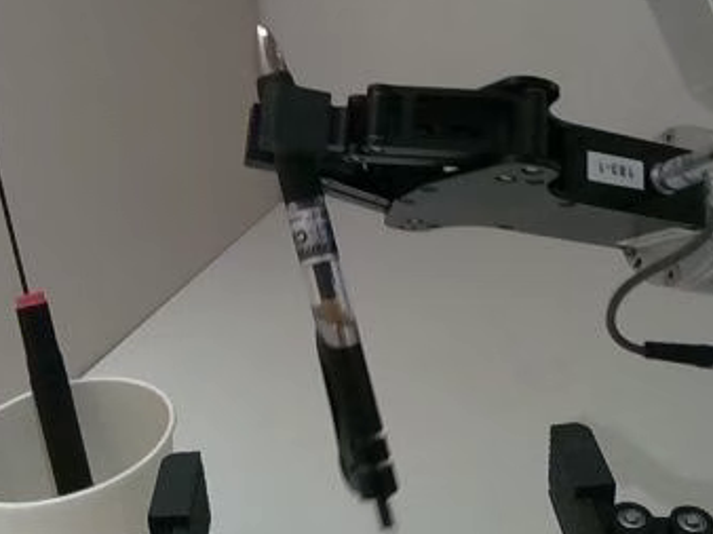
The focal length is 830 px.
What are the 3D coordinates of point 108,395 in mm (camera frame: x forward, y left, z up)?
(373, 110, -56)

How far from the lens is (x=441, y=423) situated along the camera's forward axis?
0.544 m

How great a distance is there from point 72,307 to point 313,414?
0.635 ft

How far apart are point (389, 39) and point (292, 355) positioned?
1.150 feet

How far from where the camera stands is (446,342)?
25.21 inches

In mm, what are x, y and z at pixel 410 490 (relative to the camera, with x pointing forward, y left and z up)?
(483, -30, -125)

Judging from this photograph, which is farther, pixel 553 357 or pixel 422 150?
pixel 553 357

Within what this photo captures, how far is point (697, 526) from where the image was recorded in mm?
160

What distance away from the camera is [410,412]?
1.822ft

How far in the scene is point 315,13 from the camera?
0.819 m

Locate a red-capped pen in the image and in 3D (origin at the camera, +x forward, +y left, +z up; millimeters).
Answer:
(55, 393), at (354, 127, -53)

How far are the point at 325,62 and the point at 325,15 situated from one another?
0.047 meters

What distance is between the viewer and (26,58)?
532 millimetres

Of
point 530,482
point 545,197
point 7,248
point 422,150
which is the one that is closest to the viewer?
point 422,150

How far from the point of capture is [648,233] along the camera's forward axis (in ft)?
0.940

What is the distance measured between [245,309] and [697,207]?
47.8cm

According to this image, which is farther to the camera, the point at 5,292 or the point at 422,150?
the point at 5,292

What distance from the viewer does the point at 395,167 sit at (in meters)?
0.262
